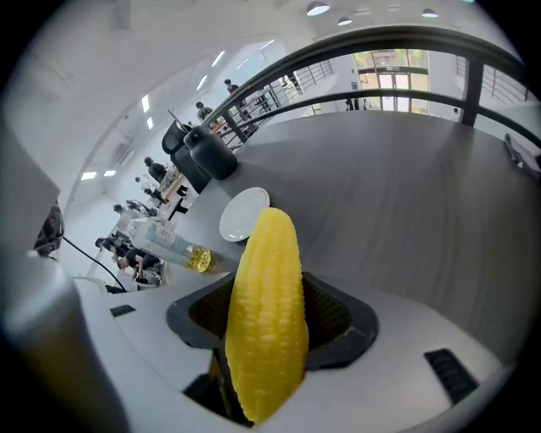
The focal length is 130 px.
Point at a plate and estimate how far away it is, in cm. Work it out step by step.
Position in the image: (244, 213)
Edges: (225, 239), (259, 188)
Size in the image = sqrt((259 - 225)**2 + (239 - 188)**2) = 61 px
Actual size ~ 13.6 cm
Distance = focal length * actual size / size in the image = 130 * 13.6 / 61 = 29.0 cm
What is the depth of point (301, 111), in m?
2.489
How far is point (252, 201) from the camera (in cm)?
28.6
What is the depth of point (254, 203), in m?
0.282
